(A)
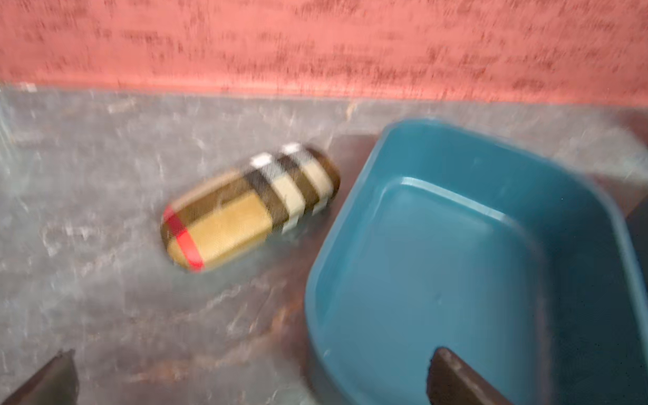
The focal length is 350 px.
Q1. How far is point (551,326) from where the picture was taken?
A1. 284 mm

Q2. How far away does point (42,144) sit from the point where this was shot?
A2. 305 mm

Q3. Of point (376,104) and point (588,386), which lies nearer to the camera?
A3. point (588,386)

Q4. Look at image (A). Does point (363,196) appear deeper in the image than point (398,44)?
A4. no

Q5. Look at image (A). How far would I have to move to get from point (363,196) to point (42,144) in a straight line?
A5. 313 mm

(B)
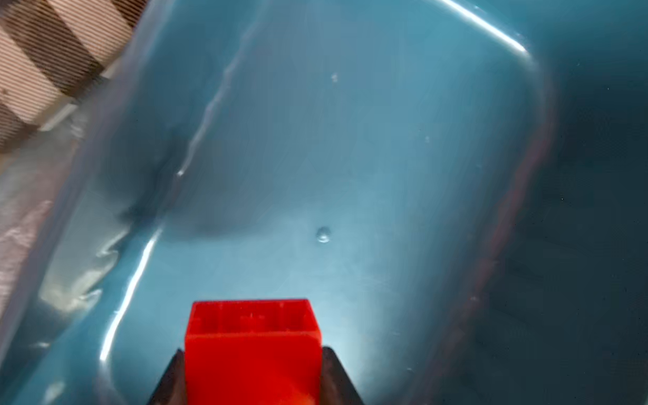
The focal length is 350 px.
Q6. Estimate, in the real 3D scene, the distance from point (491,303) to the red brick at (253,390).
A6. 117 mm

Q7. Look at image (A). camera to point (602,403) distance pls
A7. 228 mm

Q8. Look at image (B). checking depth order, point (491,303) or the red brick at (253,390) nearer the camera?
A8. the red brick at (253,390)

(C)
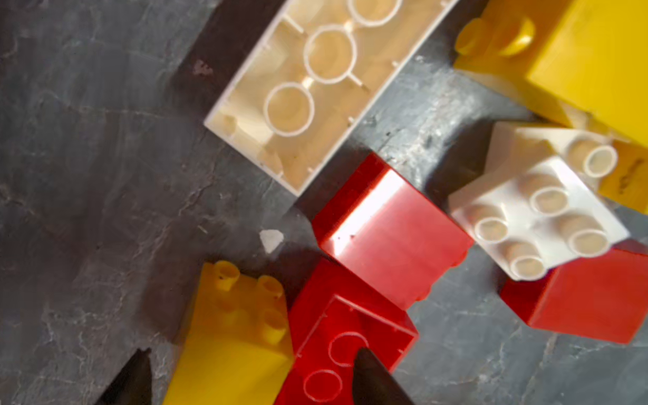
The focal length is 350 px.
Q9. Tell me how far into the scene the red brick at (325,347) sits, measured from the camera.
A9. 124 mm

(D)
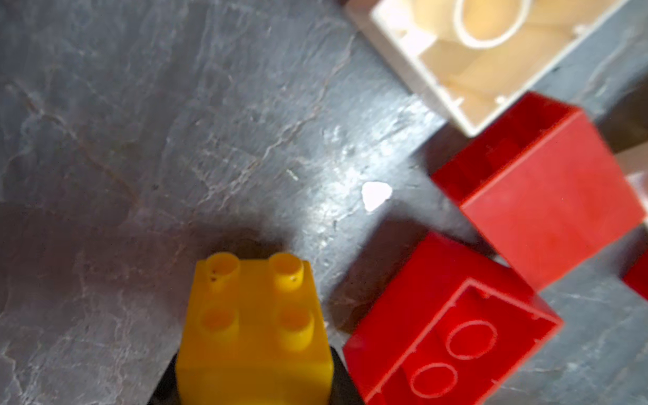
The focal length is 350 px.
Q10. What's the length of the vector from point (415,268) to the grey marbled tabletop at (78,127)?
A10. 98 mm

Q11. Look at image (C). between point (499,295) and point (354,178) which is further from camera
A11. point (499,295)

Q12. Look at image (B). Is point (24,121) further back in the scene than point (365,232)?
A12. no

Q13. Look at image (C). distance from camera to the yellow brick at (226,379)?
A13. 108 mm

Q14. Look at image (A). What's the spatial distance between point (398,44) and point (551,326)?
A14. 327 mm

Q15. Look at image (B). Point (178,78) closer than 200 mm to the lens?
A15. yes

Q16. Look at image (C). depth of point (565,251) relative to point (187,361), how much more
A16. 22 mm

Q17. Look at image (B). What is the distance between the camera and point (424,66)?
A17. 160 mm

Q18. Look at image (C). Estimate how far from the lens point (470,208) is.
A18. 122 mm

